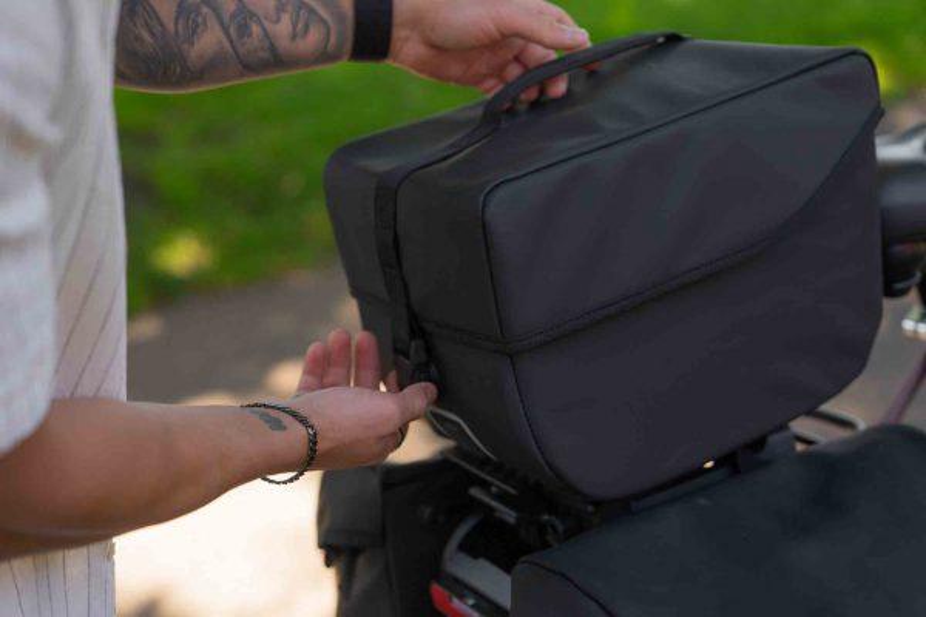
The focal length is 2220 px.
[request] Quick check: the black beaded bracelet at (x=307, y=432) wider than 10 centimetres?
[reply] no
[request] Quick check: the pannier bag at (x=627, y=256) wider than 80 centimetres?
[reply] no
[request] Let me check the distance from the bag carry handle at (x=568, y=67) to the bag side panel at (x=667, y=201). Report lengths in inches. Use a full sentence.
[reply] Measured in 3D, the distance from the bag carry handle at (x=568, y=67) to the bag side panel at (x=667, y=201) is 6.7 inches.
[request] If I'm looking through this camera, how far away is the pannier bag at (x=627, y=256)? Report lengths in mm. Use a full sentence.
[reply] Along the camera's viewing axis, the pannier bag at (x=627, y=256) is 1644 millimetres out.
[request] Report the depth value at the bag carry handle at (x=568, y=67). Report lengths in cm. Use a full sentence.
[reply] In this image, the depth of the bag carry handle at (x=568, y=67) is roughly 176.0 centimetres.
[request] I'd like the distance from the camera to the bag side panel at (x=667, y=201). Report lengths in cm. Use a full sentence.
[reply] Measured from the camera, the bag side panel at (x=667, y=201) is 165.0 centimetres away.
